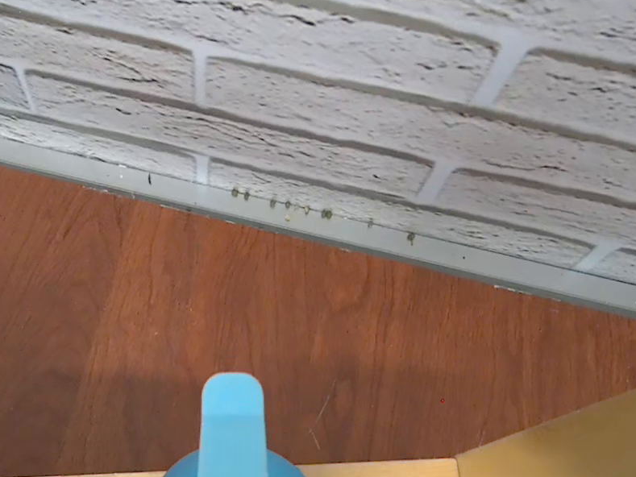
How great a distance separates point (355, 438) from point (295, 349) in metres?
0.072

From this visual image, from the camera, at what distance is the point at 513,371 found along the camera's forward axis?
15.93 inches

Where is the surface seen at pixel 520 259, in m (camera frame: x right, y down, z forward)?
(0.157, 0.020, 0.465)

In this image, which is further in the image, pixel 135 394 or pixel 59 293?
pixel 59 293

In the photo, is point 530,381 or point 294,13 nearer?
point 294,13

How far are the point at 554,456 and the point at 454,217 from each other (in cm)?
24.2

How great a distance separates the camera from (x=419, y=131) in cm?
37.1

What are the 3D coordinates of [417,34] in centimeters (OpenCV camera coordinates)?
(4.8, -9.7, 31.2)

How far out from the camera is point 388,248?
454mm

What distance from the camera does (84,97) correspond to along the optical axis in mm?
378

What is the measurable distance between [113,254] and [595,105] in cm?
32.2

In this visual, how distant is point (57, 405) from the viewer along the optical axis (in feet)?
1.112

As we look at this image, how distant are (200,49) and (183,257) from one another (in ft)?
0.461

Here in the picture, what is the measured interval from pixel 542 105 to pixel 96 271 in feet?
1.013

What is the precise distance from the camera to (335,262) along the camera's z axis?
422 mm

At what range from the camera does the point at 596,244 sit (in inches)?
17.34

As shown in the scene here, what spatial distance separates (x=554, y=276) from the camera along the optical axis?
0.468m

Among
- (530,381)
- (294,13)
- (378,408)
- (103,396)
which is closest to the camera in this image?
(294,13)

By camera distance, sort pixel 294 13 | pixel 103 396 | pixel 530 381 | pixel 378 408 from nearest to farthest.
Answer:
1. pixel 294 13
2. pixel 103 396
3. pixel 378 408
4. pixel 530 381

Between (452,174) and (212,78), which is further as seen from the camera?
(452,174)

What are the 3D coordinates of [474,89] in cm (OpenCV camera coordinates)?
(8.5, -7.6, 33.8)

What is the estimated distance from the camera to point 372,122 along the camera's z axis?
36.8 cm
